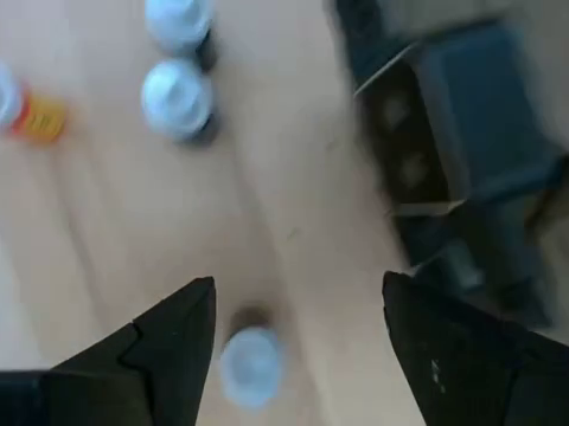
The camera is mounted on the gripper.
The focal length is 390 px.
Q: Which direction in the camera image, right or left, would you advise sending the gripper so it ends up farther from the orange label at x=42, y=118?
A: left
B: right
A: B
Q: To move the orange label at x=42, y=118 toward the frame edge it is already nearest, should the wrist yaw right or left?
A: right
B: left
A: A
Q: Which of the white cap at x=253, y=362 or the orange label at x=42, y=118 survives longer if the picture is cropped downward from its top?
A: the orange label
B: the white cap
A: B
